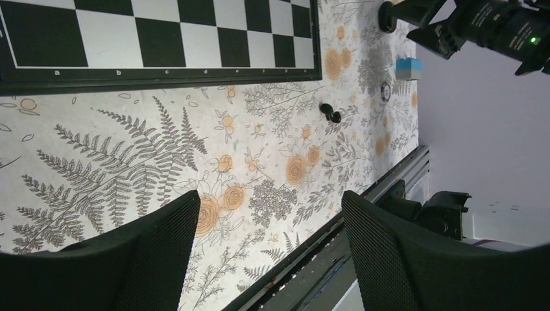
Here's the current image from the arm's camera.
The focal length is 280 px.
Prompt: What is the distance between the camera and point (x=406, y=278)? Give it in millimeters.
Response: 78 millimeters

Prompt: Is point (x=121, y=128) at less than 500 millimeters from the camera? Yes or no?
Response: Yes

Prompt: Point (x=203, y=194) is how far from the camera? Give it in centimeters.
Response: 27.5 centimeters

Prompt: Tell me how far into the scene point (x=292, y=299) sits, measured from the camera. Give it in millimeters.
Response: 391 millimeters

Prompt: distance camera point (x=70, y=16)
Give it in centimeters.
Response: 17.2 centimeters

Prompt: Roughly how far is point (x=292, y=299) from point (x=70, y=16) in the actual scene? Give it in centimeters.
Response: 39.1 centimeters

